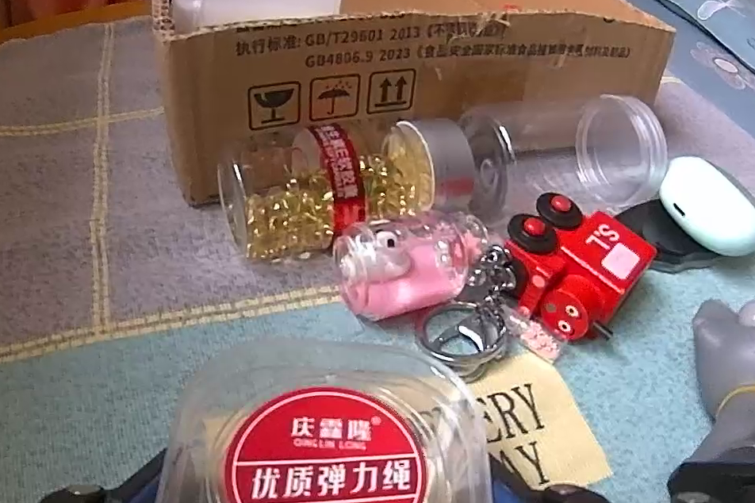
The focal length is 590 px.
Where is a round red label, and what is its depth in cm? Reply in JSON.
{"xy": [327, 470], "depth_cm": 12.0}
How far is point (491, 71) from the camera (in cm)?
22.6
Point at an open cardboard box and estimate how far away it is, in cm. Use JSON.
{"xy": [414, 57], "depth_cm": 21.2}
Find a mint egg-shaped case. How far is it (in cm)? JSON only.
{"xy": [711, 216], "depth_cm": 21.3}
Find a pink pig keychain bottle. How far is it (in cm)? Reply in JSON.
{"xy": [406, 263], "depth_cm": 19.4}
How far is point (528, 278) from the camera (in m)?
0.20
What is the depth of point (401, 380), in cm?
13.1
